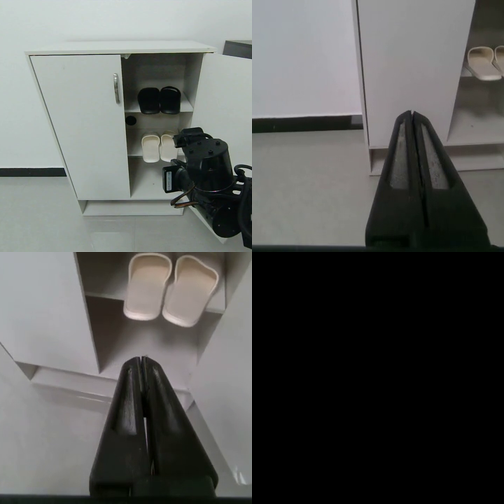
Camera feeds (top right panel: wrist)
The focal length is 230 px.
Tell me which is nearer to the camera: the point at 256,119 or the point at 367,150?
the point at 367,150

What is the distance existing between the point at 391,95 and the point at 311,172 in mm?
441

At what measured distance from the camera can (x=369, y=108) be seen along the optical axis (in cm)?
60.5

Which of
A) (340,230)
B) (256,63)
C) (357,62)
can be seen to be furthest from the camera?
(256,63)

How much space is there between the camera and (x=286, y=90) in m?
0.88

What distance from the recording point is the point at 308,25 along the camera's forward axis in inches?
29.12

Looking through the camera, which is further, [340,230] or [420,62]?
[340,230]

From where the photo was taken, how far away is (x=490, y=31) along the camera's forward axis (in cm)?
75.8

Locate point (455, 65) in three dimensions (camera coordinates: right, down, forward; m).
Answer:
(0.186, -0.146, 0.542)

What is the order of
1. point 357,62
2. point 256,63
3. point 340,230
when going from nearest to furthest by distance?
1. point 357,62
2. point 340,230
3. point 256,63

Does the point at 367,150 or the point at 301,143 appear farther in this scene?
the point at 301,143

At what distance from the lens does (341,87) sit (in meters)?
0.88

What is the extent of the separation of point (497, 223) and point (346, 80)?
27.20 inches

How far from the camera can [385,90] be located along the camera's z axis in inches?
22.59

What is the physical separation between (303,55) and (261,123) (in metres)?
0.36

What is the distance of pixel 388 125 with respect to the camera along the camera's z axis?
0.64m

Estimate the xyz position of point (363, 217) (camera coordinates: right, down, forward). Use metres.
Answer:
(-0.043, 0.277, 0.691)

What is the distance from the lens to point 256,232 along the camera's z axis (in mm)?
678

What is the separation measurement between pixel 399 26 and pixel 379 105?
20.3 centimetres

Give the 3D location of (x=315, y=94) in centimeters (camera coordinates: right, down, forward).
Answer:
(-23.8, -11.9, 89.6)

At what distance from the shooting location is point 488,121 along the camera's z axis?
78.9cm

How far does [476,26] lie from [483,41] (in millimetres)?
63

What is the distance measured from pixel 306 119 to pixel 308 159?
175mm
